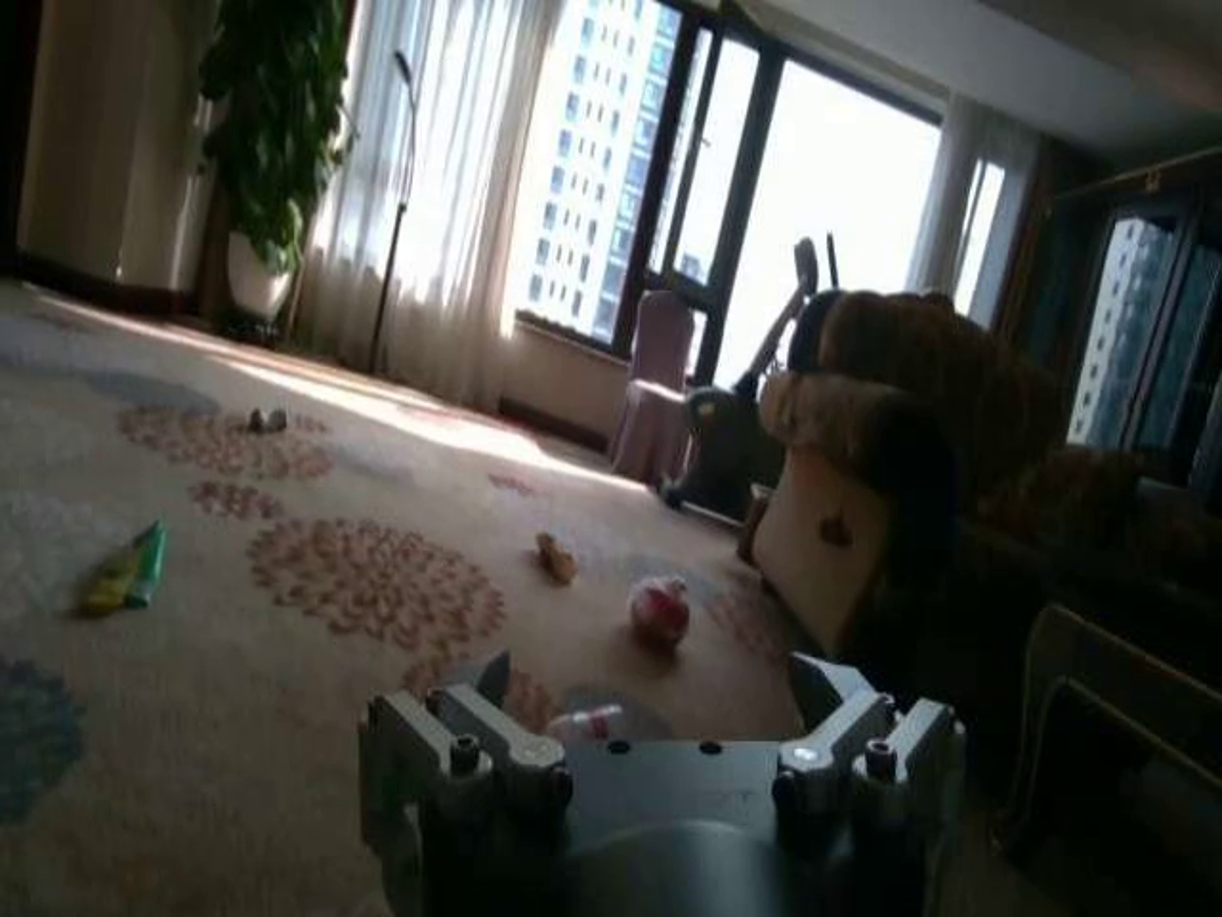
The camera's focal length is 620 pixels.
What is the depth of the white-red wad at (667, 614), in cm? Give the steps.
Real size ≈ 15.7 cm
Edge pixels: (629, 618), (690, 612)
Size in the image = √((690 − 629)² + (618 − 612)²) = 61 px
Depth = focal length × real size / size in the image = 620 × 15.7 / 61 = 159.6 cm
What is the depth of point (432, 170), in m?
3.791
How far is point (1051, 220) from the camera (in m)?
3.932
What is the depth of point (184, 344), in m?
2.733
